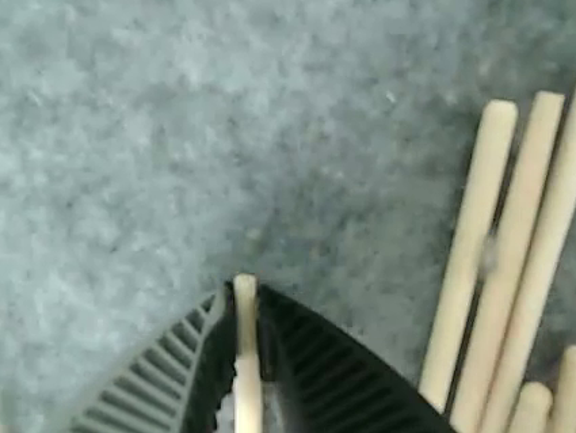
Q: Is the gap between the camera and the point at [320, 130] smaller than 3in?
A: No
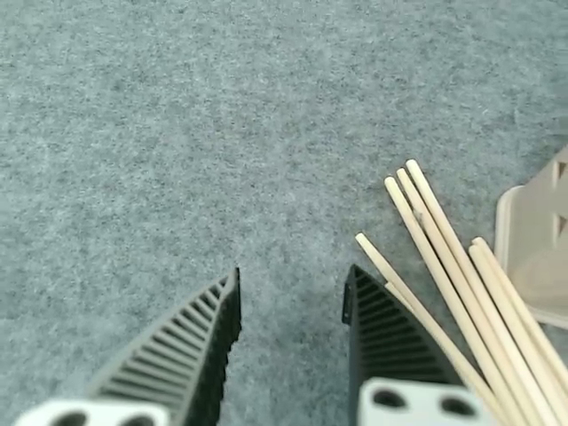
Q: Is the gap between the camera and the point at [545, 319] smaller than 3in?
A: No
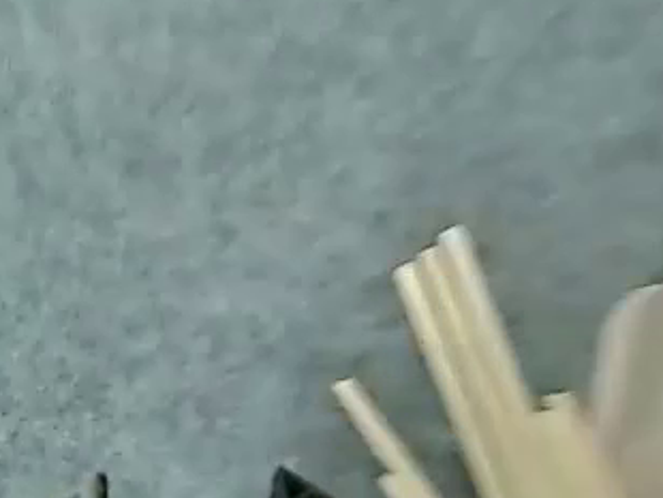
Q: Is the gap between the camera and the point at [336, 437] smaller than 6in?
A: No
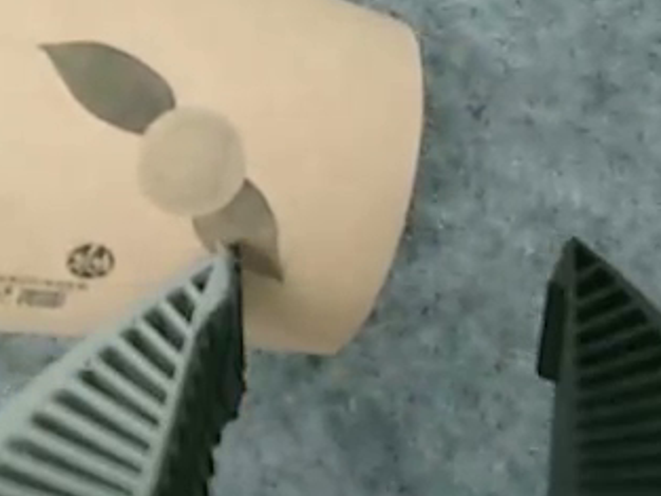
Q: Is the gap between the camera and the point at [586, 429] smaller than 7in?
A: Yes
